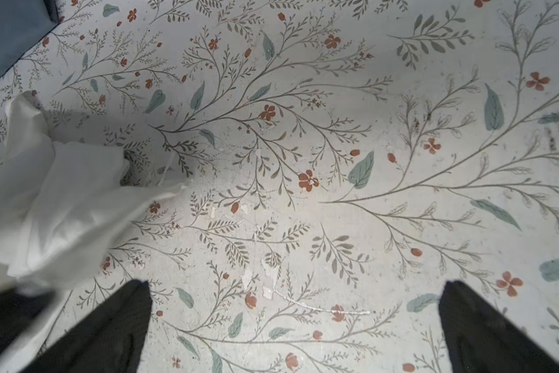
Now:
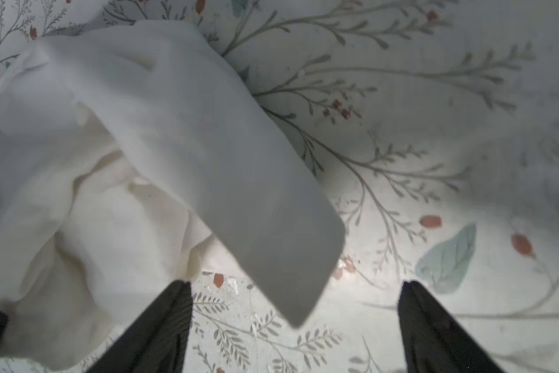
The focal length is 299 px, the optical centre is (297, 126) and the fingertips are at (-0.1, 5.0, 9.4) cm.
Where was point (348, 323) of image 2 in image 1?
[313, 216]
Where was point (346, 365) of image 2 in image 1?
[310, 243]
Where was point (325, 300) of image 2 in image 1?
[301, 206]
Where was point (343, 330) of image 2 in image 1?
[310, 222]
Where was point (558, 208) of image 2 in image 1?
[403, 139]
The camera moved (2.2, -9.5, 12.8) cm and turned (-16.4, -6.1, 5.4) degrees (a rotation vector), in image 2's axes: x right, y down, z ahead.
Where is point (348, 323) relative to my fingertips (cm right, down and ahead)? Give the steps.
Same point in image 1: (313, 216)
Lens distortion: small
With the camera's turn undone = (313, 216) rotated by (16.4, 6.1, -5.4) degrees = (348, 125)
Disparity in y = 125 − 323 = -198 px
Pixels from centre = 125 − 126 = -1 px
Depth = (focal length × move down − pixels from centre × move ahead) ÷ disparity = (299 × (-9.5) − (-1) × 12.8) ÷ (-198) = (-2840.5 − (-12.8)) ÷ (-198) = -2827.7 ÷ (-198) = 14.3 cm
Right of the camera ≈ 2.5 cm
Down from the camera ≈ 8.8 cm
Offset = (right, down, depth) − fingertips = (2.5, 8.8, 14.3) − (-0.1, 5.0, 9.4) = (2.6, 3.8, 4.9) cm
If I closed now, would that point be between the fingertips? no
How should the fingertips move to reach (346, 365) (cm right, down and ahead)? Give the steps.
Same point in image 1: (310, 243)
Lens distortion: small
With the camera's turn undone = (310, 243) rotated by (16.4, 6.1, -5.4) degrees = (347, 150)
Disparity in y = 150 − 365 = -215 px
Pixels from centre = 150 − 126 = 24 px
Depth = (focal length × move down − pixels from centre × move ahead) ÷ disparity = (299 × (-9.5) − 24 × 12.8) ÷ (-215) = (-2840.5 − 307.2) ÷ (-215) = -3147.7 ÷ (-215) = 14.6 cm
Right of the camera ≈ 2.4 cm
Down from the camera ≈ 10.9 cm
Offset = (right, down, depth) − fingertips = (2.4, 10.9, 14.6) − (-0.1, 5.0, 9.4) = (2.5, 5.9, 5.2) cm
If I closed now, would that point be between the fingertips? no
